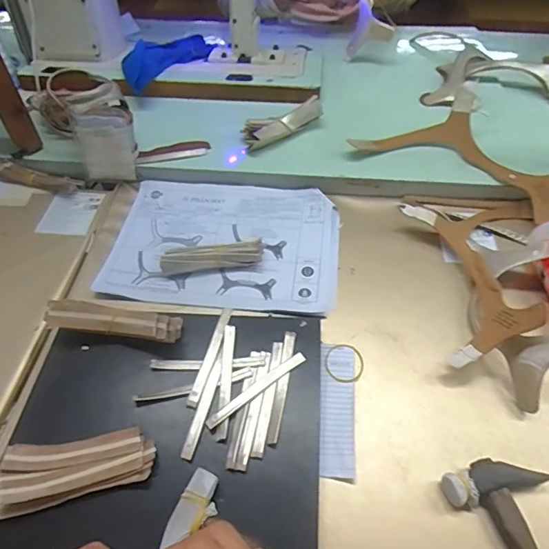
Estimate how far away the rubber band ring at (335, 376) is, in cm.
49.5
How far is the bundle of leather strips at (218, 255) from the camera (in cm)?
57.9
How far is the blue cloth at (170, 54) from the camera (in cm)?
83.0
